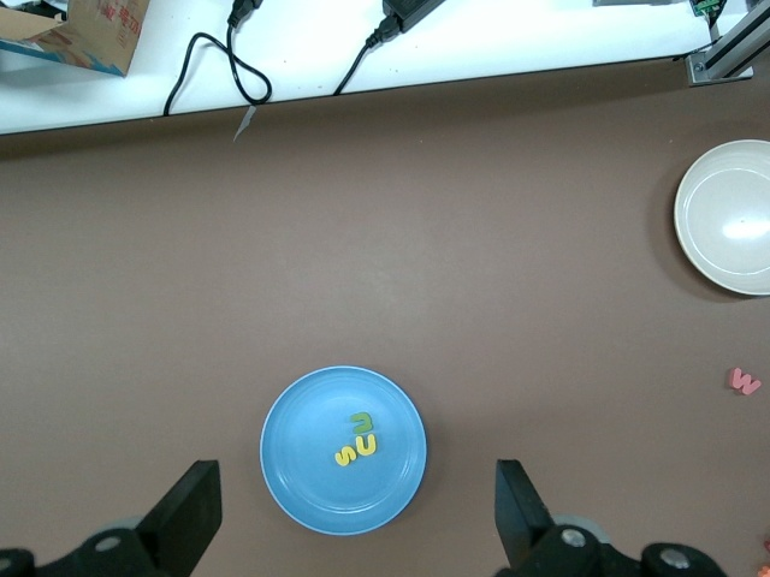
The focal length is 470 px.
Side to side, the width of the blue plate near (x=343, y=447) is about 200 millimetres.
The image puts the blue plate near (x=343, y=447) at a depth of 570 millimetres.
